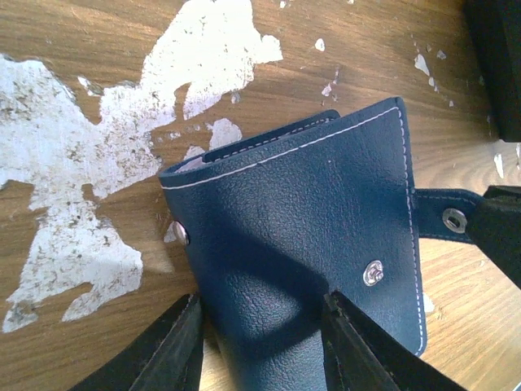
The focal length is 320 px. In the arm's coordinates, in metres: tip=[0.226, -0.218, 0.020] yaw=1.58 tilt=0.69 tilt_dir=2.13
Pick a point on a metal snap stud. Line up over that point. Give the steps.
Metal snap stud: pixel (454, 220)
Where the gripper would land: (261, 313)
Offset right in the image ≈ 0.060 m
Offset up in the image ≈ 0.024 m
Image right, in the arm's axes = (cos(yaw), sin(yaw)) = (cos(1.58), sin(1.58)) = (-0.009, 1.000)
Image up, in the arm's axes = (-sin(yaw), cos(yaw)) = (-1.000, -0.009)
Move = offset right × image right + offset up × image up = 0.060 × (-0.009, 1.000) + 0.024 × (-1.000, -0.009) = (-0.025, 0.060) m
New position = tip + move = (0.226, -0.218) + (-0.025, 0.060) = (0.201, -0.158) m
Length of the move = √((-0.025)² + 0.060²) = 0.065 m
Already lined up (within 0.02 m)? 0.065 ≥ 0.02, so no
